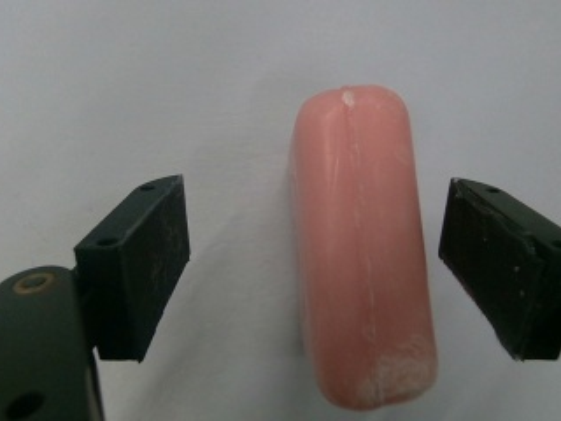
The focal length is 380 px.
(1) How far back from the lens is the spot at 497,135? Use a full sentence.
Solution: Seen from the camera, the spot at 497,135 lies at a depth of 14.5 centimeters.
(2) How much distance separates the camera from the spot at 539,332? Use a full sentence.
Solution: The spot at 539,332 lies at roughly 7.4 centimeters from the camera.
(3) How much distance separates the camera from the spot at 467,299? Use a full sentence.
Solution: The spot at 467,299 appears at a camera distance of 13.8 centimeters.
